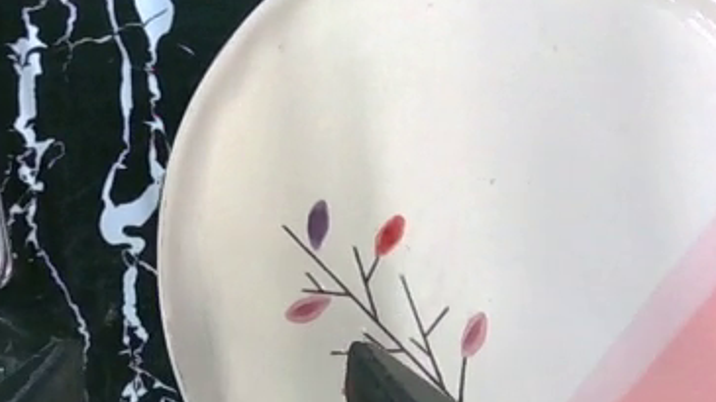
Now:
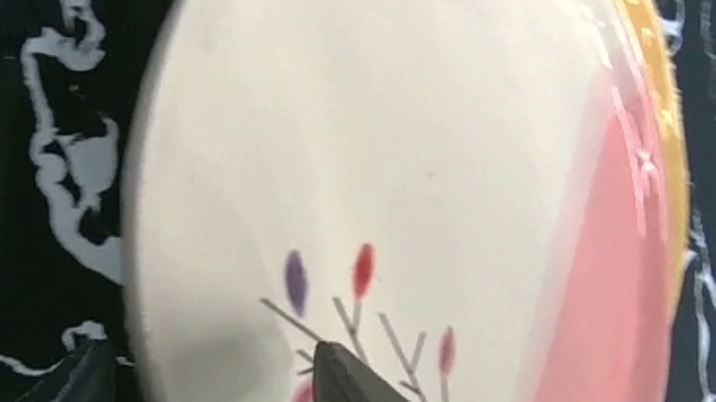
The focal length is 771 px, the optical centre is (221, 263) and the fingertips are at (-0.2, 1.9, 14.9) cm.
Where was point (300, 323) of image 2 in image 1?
[315, 255]
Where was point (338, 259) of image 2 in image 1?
[365, 219]
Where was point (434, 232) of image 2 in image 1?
[481, 226]
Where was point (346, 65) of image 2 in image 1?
[405, 77]
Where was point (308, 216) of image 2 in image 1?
[342, 181]
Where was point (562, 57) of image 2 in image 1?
[708, 114]
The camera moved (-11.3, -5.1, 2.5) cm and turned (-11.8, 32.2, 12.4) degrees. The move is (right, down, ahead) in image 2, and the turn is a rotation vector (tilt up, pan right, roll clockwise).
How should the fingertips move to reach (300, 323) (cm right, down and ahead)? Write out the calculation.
Match in image 1: (315, 255)
Lens distortion: small
Corrected for the turn = (315, 255) rotated by (11.8, -32.2, -12.4) degrees = (-168, 111)
Shift in x = -168 − 300 = -468 px
Pixels from centre = -168 − 221 = -389 px
Depth = (focal length × move right − pixels from centre × move ahead) ÷ shift = (771 × (-11.3) − (-389) × 2.5) ÷ (-468) = (-8712.3 − (-972.5)) ÷ (-468) = -7739.8 ÷ (-468) = 16.5 cm
Right of the camera = (x − centre x) × depth ÷ focal length = (300 − 221) × 16.5 ÷ 771 = 1.7 cm
Down from the camera = (y − centre y) × depth ÷ focal length = (323 − 263) × 16.5 ÷ 771 = 1.3 cm
Offset = (right, down, depth) − fingertips = (1.7, 1.3, 16.5) − (-0.2, 1.9, 14.9) = (1.9, -0.6, 1.6) cm
If I closed now, would that point be between the fingertips? maybe
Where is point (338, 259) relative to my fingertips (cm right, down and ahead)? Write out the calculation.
Match in image 1: (365, 219)
Lens distortion: small
Corrected for the turn = (365, 219) rotated by (11.8, -32.2, -12.4) degrees = (-120, 62)
Shift in x = -120 − 338 = -458 px
Pixels from centre = -120 − 221 = -341 px
Depth = (focal length × move right − pixels from centre × move ahead) ÷ shift = (771 × (-11.3) − (-341) × 2.5) ÷ (-458) = (-8712.3 − (-852.5)) ÷ (-458) = -7859.8 ÷ (-458) = 17.2 cm
Right of the camera = (x − centre x) × depth ÷ focal length = (338 − 221) × 17.2 ÷ 771 = 2.6 cm
Down from the camera = (y − centre y) × depth ÷ focal length = (259 − 263) × 17.2 ÷ 771 = -0.1 cm
Offset = (right, down, depth) − fingertips = (2.6, -0.1, 17.2) − (-0.2, 1.9, 14.9) = (2.8, -2.0, 2.3) cm
If I closed now, would that point be between the fingertips? no
